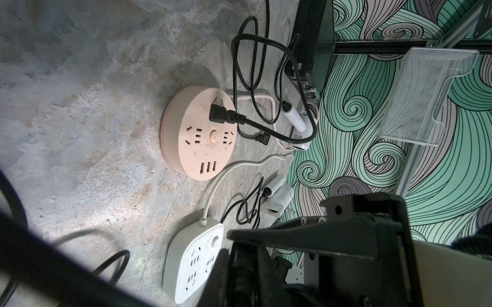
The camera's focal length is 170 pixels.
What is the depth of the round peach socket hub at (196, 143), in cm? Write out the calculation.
Real span ≈ 9.5 cm
Opposite edges: (191, 177), (205, 87)
Span in pixels = √((205 - 191)² + (177 - 87)²) = 91 px
Distance from the camera = focal length · real span / span in pixels = 170 · 9.5 / 91 = 17.7 cm
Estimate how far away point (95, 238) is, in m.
0.15
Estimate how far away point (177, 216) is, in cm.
23.6
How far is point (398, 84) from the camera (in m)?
0.57
